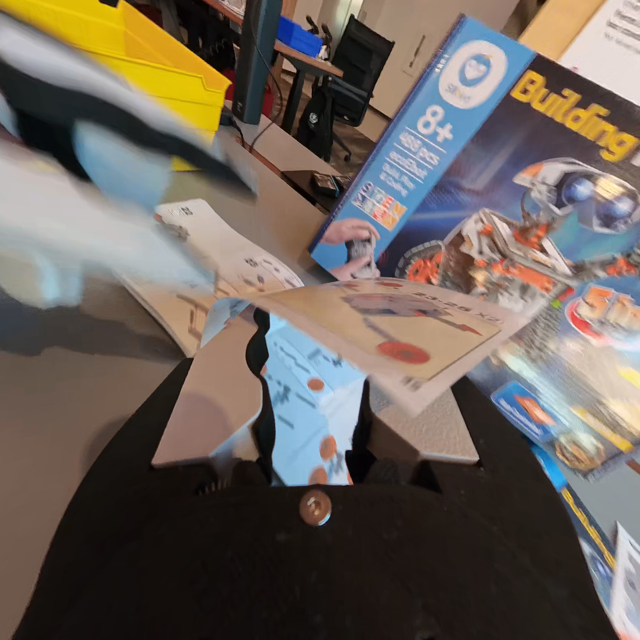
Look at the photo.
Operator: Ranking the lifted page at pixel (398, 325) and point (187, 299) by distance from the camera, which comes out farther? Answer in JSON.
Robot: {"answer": "point (187, 299)"}
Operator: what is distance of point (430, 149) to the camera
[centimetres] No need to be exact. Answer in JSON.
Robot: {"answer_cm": 23}
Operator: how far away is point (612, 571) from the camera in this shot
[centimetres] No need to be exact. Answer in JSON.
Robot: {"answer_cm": 20}
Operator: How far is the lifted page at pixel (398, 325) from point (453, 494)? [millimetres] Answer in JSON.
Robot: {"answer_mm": 62}
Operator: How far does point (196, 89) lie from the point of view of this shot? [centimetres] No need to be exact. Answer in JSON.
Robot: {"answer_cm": 27}
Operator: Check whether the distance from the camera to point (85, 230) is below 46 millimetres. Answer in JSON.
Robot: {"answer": false}
